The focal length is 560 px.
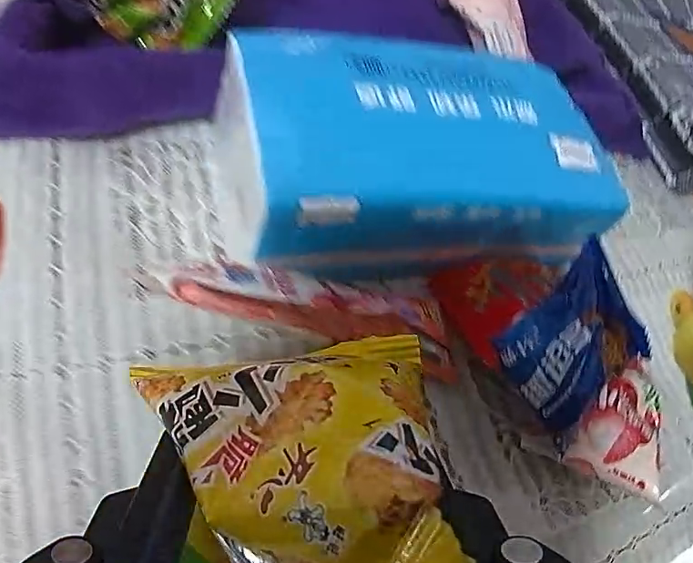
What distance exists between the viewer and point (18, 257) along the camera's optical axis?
18.3cm

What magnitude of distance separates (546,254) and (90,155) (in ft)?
0.652

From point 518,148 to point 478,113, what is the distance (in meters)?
0.020

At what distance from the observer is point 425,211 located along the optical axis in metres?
0.180

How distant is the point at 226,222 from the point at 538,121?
0.132m

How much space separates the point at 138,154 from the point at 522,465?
0.198 meters

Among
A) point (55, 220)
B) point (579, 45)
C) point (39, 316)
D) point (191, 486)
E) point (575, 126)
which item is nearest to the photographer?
point (191, 486)

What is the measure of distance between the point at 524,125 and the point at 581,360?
0.303ft

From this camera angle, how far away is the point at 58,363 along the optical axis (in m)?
0.168

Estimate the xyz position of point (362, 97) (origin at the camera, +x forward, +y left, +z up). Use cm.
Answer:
(18.5, -0.6, 6.3)

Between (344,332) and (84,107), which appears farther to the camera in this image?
(84,107)

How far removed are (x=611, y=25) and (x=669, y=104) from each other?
7.1cm

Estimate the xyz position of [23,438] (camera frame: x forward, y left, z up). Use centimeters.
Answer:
(15.2, 10.2, -5.0)

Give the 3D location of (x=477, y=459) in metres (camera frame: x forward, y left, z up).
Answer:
(0.192, -0.048, -0.064)

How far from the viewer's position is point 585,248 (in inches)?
7.49

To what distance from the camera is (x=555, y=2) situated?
1.119 ft

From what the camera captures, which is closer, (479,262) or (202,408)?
(202,408)

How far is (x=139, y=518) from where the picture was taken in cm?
7.9

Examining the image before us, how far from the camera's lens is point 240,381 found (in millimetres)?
102

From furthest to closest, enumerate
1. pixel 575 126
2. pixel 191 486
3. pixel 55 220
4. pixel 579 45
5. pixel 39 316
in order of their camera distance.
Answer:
pixel 579 45 → pixel 575 126 → pixel 55 220 → pixel 39 316 → pixel 191 486

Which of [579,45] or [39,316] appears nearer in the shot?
[39,316]

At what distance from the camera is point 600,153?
0.218 m

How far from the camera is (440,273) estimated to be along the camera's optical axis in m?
0.225
